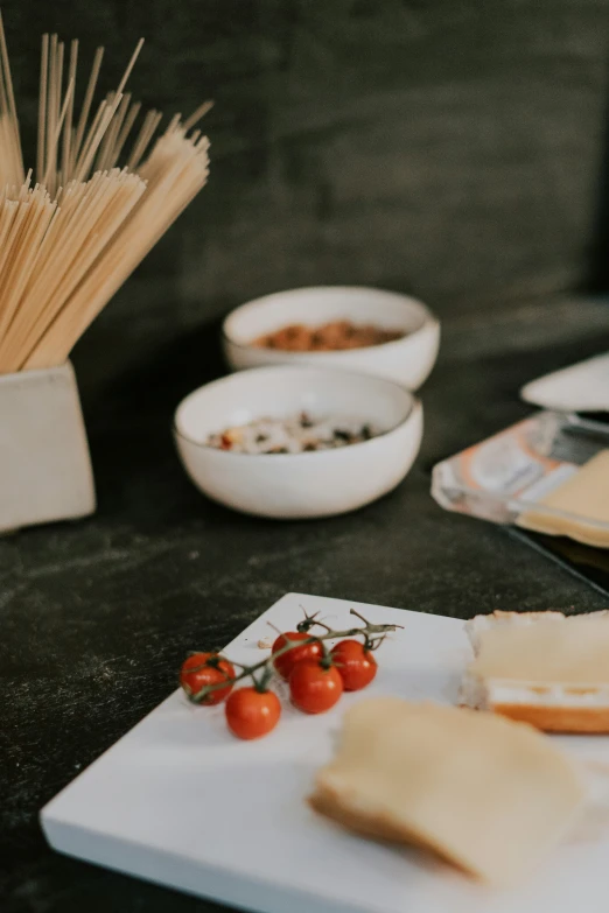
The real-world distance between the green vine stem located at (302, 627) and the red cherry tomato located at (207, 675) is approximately 5.5cm.
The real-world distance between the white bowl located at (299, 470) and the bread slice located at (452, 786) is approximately 28.1cm.
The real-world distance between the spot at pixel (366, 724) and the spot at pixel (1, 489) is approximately 32.0cm.
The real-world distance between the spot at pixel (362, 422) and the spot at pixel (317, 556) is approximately 13.3cm.
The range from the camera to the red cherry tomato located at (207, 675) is 64.0cm.
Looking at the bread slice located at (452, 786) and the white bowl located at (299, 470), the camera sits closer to the bread slice.
